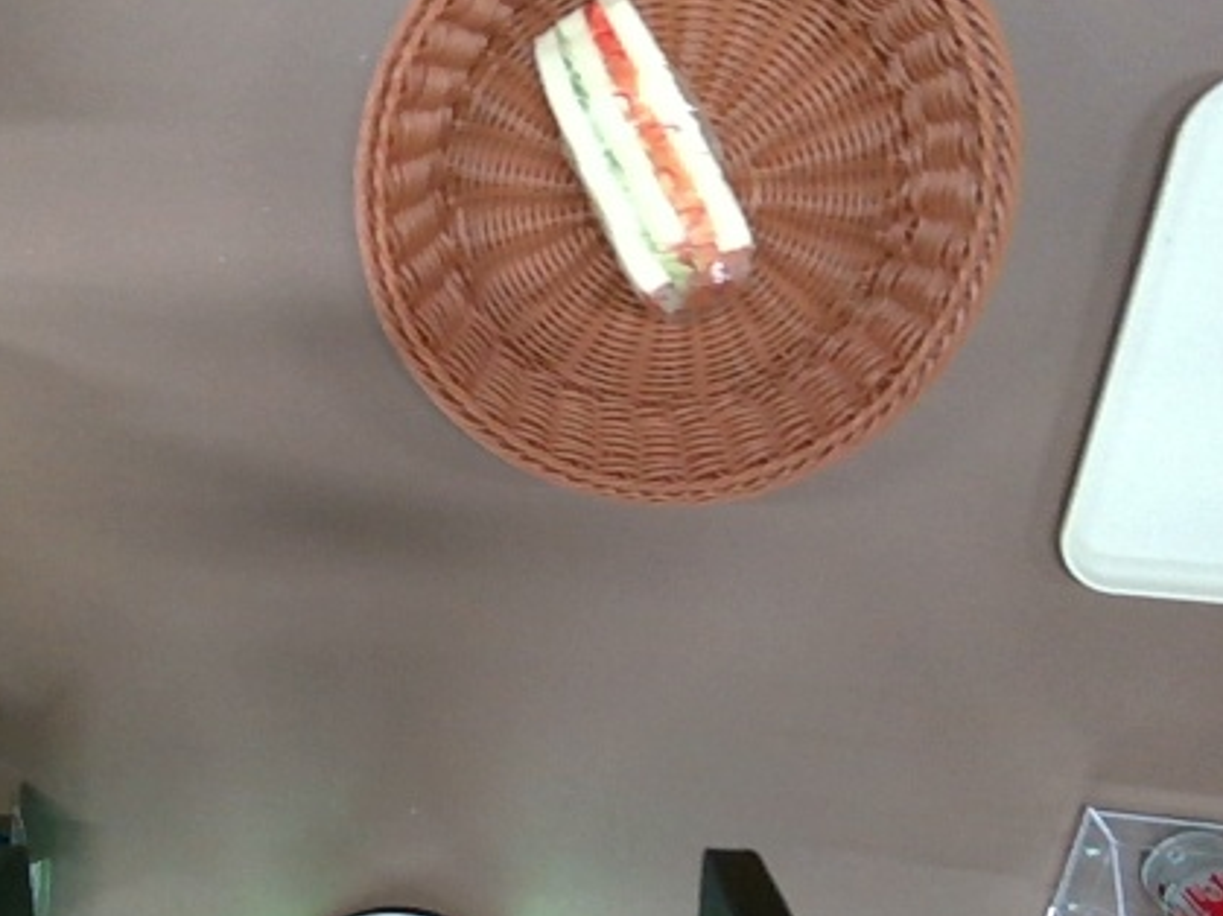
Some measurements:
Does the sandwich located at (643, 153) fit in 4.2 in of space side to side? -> Yes.
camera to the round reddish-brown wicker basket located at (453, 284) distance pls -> From where the picture was taken, the round reddish-brown wicker basket located at (453, 284) is about 569 mm away.
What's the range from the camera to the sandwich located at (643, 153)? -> The sandwich located at (643, 153) appears at a camera distance of 459 mm.
